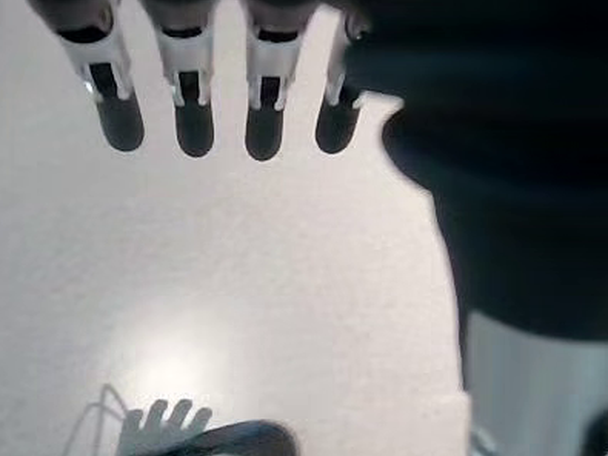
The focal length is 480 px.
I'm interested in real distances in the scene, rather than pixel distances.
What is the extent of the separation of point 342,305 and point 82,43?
0.49 meters

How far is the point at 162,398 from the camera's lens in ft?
1.56

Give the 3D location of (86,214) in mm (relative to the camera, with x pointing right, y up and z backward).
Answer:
(-261, 17, -561)

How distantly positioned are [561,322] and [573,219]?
1.8 centimetres

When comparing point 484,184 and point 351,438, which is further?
point 351,438

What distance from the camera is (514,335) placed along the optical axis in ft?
0.26

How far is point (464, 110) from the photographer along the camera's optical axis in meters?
0.07

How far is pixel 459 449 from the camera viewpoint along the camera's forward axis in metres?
0.52

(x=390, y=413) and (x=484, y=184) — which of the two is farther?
(x=390, y=413)

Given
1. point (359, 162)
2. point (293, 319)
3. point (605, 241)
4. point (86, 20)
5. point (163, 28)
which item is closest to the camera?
point (605, 241)

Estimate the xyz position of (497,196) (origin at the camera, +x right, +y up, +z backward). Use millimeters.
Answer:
(26, 4, -70)

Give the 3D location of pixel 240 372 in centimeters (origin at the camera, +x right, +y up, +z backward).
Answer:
(-6.9, -15.8, -50.9)

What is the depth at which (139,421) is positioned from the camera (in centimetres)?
45.8

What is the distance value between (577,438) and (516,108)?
0.06 meters

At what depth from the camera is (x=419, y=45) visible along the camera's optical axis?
0.224 feet

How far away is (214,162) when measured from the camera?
25.32 inches

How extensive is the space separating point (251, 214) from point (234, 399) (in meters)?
0.24

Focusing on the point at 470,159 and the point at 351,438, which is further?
the point at 351,438

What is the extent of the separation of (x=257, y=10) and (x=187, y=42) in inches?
0.91

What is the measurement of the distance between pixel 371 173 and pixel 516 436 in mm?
611

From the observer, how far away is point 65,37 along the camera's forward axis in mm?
120

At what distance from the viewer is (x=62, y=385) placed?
456 millimetres

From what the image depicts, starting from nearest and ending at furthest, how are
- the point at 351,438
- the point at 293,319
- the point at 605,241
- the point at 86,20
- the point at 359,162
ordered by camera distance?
the point at 605,241 < the point at 86,20 < the point at 351,438 < the point at 293,319 < the point at 359,162
